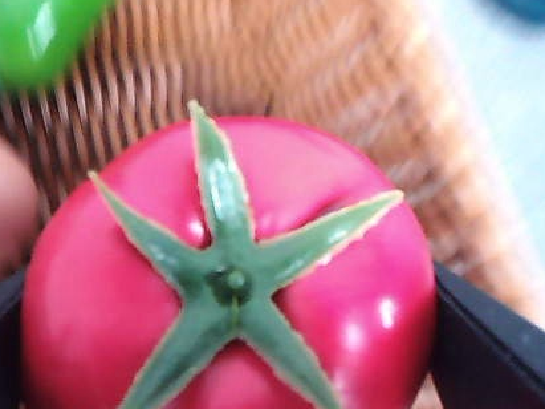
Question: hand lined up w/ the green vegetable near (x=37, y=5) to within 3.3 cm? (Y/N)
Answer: N

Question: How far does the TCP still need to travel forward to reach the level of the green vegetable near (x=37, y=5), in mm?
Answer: It's 76 mm.

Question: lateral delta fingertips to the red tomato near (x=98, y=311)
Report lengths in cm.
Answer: Something like 2.3 cm to the left.

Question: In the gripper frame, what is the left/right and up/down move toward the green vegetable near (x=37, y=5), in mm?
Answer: It's 58 mm to the left and 44 mm up in the gripper's frame.

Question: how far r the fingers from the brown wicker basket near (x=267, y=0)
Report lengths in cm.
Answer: 10.8 cm, roughly.

